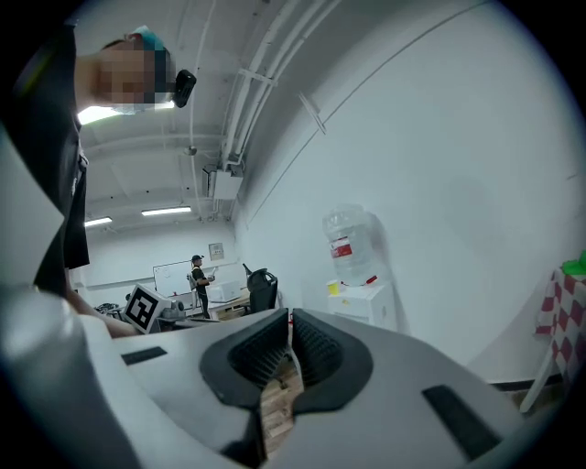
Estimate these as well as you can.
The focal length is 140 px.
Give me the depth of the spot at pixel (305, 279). Roughly 1467 millimetres.
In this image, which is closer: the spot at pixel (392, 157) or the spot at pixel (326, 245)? The spot at pixel (392, 157).
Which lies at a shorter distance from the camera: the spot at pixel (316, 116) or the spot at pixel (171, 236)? The spot at pixel (316, 116).
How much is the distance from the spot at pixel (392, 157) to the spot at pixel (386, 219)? Roughly 364 millimetres.
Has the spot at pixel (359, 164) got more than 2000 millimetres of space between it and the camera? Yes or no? No.
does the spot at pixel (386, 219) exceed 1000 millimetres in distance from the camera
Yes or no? No.
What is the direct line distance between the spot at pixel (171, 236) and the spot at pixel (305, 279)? Roughly 4120 millimetres.
